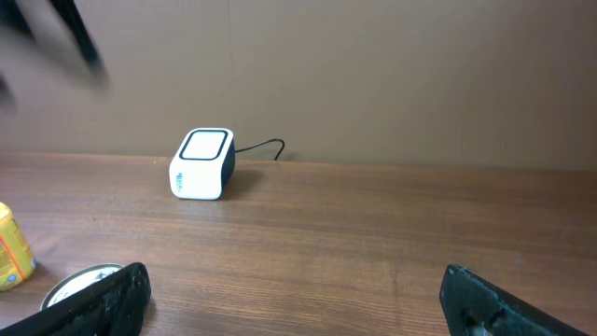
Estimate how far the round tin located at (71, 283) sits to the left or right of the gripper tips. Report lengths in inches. Left by 9.0 inches.
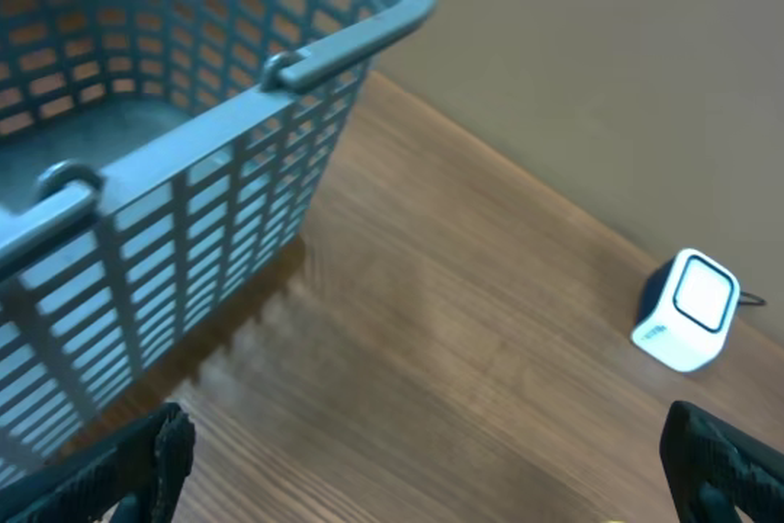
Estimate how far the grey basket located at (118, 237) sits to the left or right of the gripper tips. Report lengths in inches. Left by 4.9 inches.
